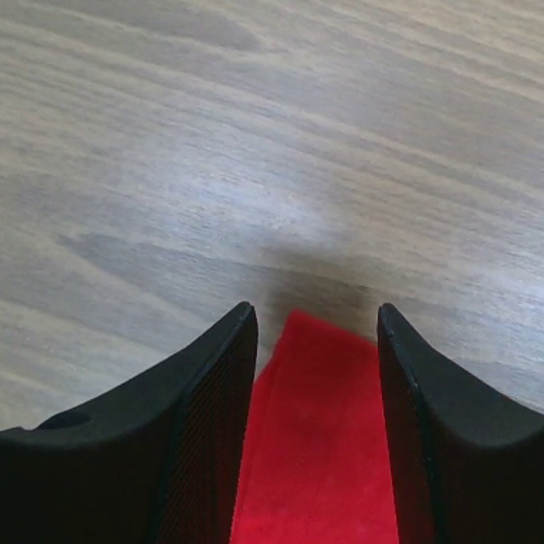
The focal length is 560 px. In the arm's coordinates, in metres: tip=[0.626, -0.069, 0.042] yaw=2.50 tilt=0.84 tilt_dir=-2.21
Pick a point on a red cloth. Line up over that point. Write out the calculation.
Red cloth: at (316, 520)
Spot straight below the gripper: (316, 308)
Offset right in the picture ≈ -0.001 m
Offset up in the picture ≈ -0.066 m
Picture right, in the arm's axes = (cos(yaw), sin(yaw)) = (cos(2.50), sin(2.50)) = (-0.801, 0.598)
Picture up, in the arm's axes = (-sin(yaw), cos(yaw)) = (-0.598, -0.801)
Move = offset right * picture right + offset up * picture up = -0.001 * (-0.801, 0.598) + (-0.066) * (-0.598, -0.801) = (0.040, 0.052) m
Goal = tip + move = (0.626, -0.069) + (0.040, 0.052) = (0.666, -0.017) m
Length of the move = sqrt(0.040^2 + 0.052^2) = 0.066 m
Already lined up (within 0.02 m)? 0.066 >= 0.02, so no
